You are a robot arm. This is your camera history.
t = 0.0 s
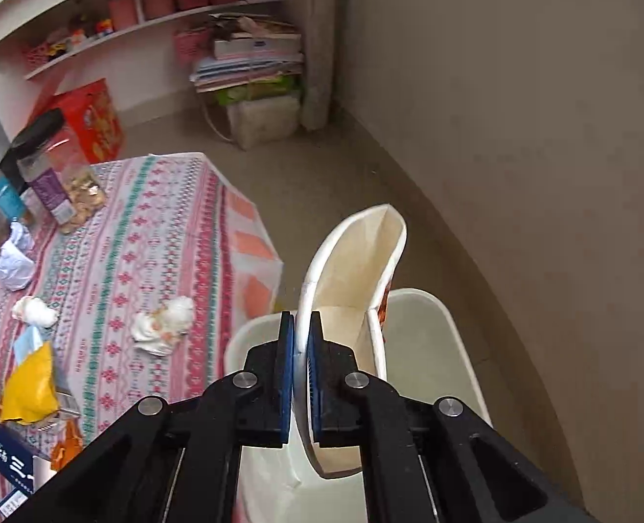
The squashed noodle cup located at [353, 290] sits 15 centimeters from the camera.
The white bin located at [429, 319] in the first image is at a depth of 30 centimeters.
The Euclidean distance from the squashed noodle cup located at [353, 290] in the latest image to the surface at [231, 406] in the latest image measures 9 centimeters.
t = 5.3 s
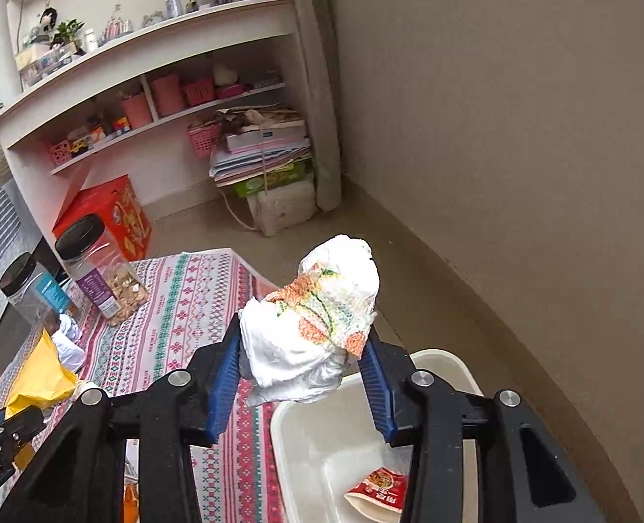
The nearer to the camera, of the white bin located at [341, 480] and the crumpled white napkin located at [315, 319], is the crumpled white napkin.
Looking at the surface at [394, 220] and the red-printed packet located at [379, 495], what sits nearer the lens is the red-printed packet located at [379, 495].
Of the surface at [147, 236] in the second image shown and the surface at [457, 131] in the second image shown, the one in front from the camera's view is the surface at [457, 131] in the second image shown.
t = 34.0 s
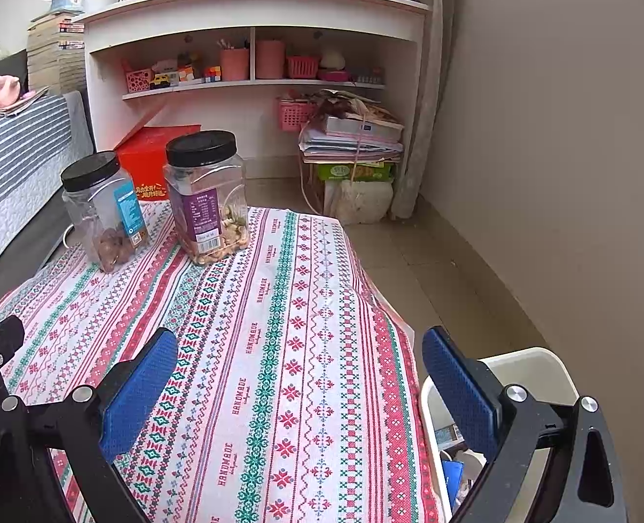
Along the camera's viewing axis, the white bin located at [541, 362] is 31 centimeters out.
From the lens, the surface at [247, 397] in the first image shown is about 7 centimeters away.
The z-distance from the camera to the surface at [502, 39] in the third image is 51 centimeters.
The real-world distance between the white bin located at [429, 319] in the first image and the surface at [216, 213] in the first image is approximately 32 centimeters.
